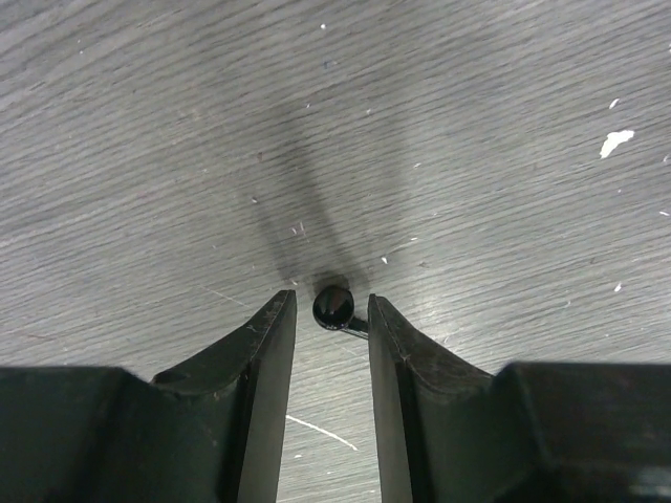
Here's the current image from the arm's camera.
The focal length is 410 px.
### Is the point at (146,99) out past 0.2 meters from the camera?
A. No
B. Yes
A

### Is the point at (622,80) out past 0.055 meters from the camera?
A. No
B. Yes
B

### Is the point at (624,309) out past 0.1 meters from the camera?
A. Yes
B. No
A

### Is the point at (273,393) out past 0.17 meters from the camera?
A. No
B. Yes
A

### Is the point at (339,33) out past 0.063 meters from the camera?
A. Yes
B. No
A

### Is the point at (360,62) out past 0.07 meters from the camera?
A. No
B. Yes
B

